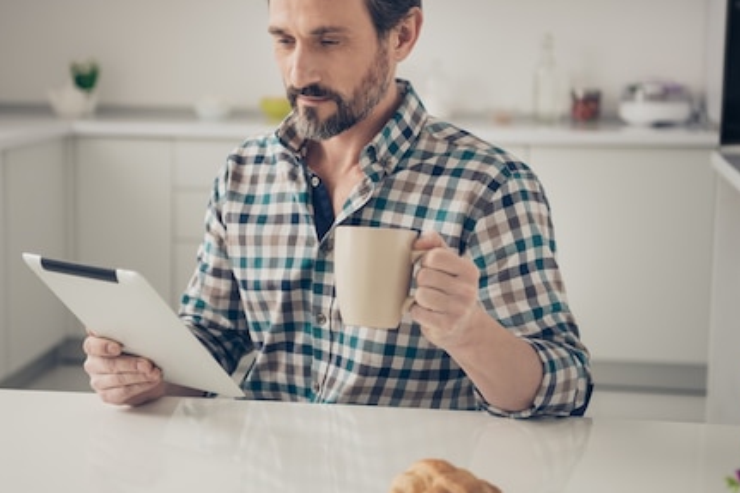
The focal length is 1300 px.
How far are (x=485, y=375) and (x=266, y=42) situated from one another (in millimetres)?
3546

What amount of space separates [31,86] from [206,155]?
1.01 m

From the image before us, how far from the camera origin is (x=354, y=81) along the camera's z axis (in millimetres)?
1761

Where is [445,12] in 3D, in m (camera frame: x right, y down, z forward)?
(0.28, -0.85, 4.76)

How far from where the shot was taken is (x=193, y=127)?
14.2ft

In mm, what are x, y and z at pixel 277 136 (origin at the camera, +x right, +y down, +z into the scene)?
(-133, -157, 1851)

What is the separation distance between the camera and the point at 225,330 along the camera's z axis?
1838 millimetres

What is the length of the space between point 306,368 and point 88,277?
480 mm

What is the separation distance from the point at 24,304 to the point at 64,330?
1.39 ft

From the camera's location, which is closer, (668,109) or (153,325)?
(153,325)

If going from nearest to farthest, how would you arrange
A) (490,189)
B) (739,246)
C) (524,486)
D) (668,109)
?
(524,486)
(490,189)
(739,246)
(668,109)

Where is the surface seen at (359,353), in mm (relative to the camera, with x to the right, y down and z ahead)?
(-14, 141, 1720)

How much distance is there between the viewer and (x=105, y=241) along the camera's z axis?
444 cm

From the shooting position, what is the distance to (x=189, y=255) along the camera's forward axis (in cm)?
443

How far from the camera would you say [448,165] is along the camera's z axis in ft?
5.84

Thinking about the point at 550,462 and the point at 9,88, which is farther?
the point at 9,88

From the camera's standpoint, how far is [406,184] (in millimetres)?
1782

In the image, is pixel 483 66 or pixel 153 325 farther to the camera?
pixel 483 66

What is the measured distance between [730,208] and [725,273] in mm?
178

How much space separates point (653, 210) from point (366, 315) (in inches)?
121

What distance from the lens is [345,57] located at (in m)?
1.76

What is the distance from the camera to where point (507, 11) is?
4.74 m

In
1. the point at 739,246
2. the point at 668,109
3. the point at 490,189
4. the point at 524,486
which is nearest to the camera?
the point at 524,486
